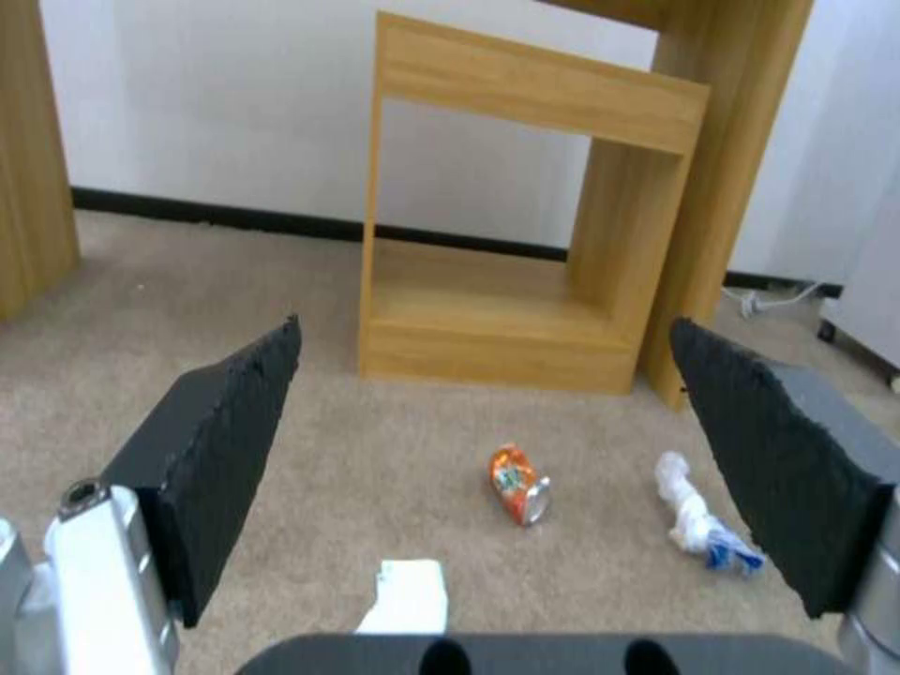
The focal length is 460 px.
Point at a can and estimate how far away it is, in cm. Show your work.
Location: (517, 482)
Endpoints: (501, 500), (534, 469)
Size in the image = sqrt((534 - 501)**2 + (500 - 469)**2) = 45 px
Physical size ~ 6.5 cm
Distance from the camera = focal length * physical size / size in the image = 460 * 6.5 / 45 = 66.4 cm
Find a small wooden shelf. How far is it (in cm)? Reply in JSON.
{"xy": [524, 202], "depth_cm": 141.8}
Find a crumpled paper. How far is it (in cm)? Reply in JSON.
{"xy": [698, 519], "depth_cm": 65.6}
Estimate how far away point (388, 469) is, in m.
0.707
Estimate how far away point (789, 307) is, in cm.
161.2
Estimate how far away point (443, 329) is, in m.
0.868
